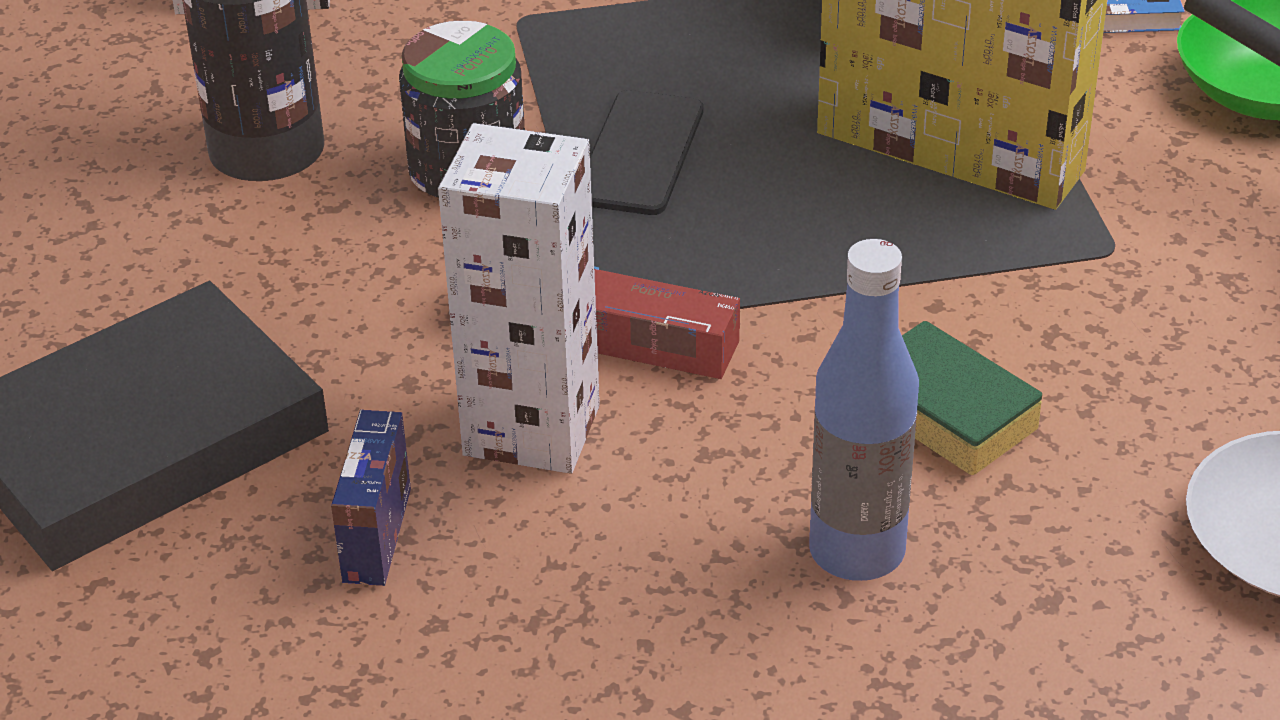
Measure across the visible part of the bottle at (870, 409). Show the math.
Real span ~ 5.8 cm
Endpoints: (815, 407), (916, 412)
Span in the image = sqrt((916 - 815)**2 + (412 - 407)**2) = 101 px
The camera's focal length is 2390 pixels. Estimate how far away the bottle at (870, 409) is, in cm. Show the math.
Distance from the camera = focal length * real span / span in the image = 2390 * 5.8 / 101 = 137.2 cm
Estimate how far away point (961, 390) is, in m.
1.543
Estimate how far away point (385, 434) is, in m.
1.469
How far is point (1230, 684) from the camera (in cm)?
139.5
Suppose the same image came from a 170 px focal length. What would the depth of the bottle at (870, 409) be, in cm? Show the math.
Distance from the camera = focal length * real span / span in the image = 170 * 5.8 / 101 = 9.8 cm
